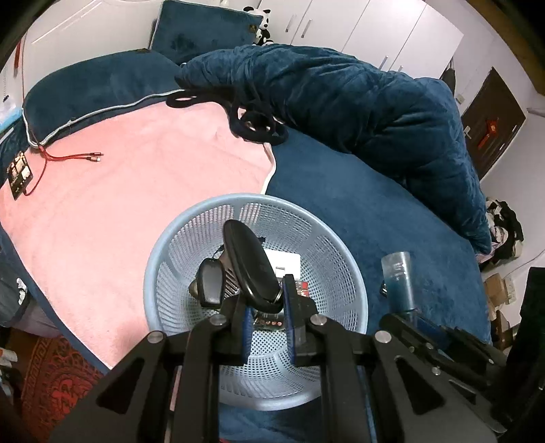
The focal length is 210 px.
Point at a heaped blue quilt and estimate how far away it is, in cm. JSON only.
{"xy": [357, 102], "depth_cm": 53.0}
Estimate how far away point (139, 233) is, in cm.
26.3
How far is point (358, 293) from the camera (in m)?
0.25
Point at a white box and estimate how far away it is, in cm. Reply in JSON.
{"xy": [284, 263], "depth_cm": 30.3}
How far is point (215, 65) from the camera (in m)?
0.54
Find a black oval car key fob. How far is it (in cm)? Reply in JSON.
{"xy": [250, 264], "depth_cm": 11.0}
